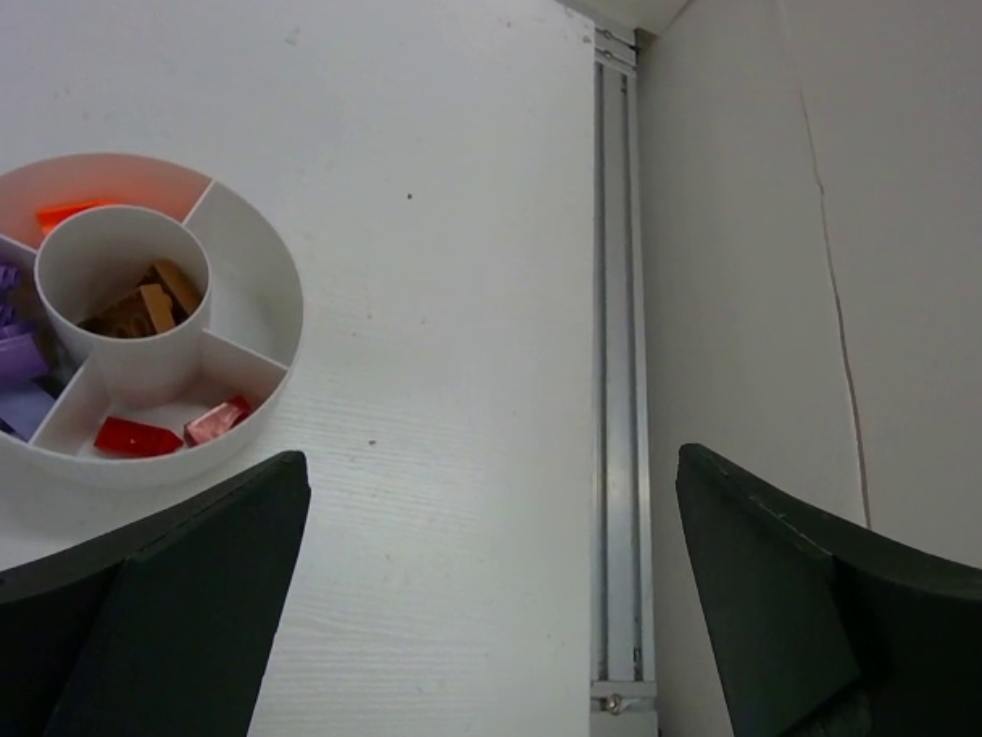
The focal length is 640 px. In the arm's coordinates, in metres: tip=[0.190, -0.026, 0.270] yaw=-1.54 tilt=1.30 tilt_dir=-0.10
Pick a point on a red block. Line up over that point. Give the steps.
Red block: pixel (212, 423)
Spot straight below the gripper: (310, 569)
Offset right in the image ≈ -0.063 m
Offset up in the image ≈ 0.064 m
Image right, in the arm's axes = (cos(yaw), sin(yaw)) = (cos(-1.54), sin(-1.54)) = (0.031, -1.000)
Image up, in the arm's axes = (-sin(yaw), cos(yaw)) = (1.000, 0.031)
Move = offset right × image right + offset up × image up = -0.063 × (0.031, -1.000) + 0.064 × (1.000, 0.031) = (0.062, 0.065) m
Goal = tip + move = (0.190, -0.026) + (0.062, 0.065) = (0.252, 0.039) m
Length of the move = √(0.062² + 0.065²) = 0.090 m
Already lined up (within 0.02 m)? 0.090 ≥ 0.02, so no
